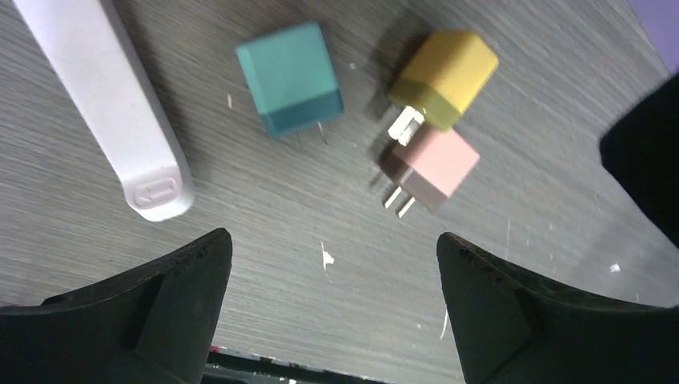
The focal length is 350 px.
Q1. Estimate from the photo: is the teal USB plug @ (286, 64) within 0.04m of the gripper's fingertips in a straight line? Reply YES or NO.
A1. NO

Q2. Name the horizontal side of the brown USB plug @ (427, 167), as seen in the picture, where the gripper is.
A2. left

Q3. Considering only the vertical axis of the image, is the brown USB plug @ (427, 167) down or up from the teal USB plug @ (286, 64)?
A3. down

